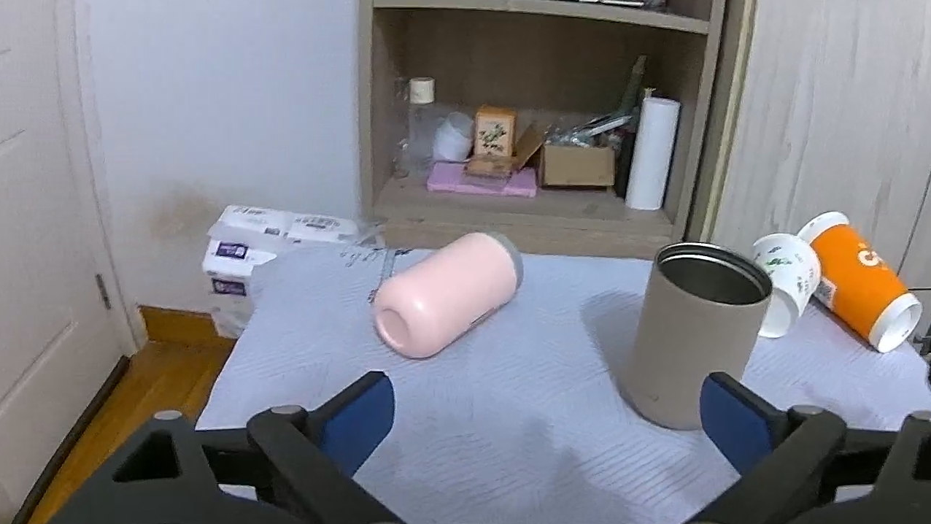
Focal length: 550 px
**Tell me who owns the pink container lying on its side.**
Can't tell from the photo

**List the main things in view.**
Pink bottle-like cup, taupe cup, two paper cups, covered table, shelf with boxes, door, gripper

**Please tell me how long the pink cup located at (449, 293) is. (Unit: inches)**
4.8 in

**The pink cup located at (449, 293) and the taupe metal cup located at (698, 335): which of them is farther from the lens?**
The pink cup

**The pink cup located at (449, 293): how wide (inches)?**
2.3 in

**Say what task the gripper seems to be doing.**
Picking up or sorting cups

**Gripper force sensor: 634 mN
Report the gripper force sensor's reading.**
The gripper force sensor reads 634 mN.

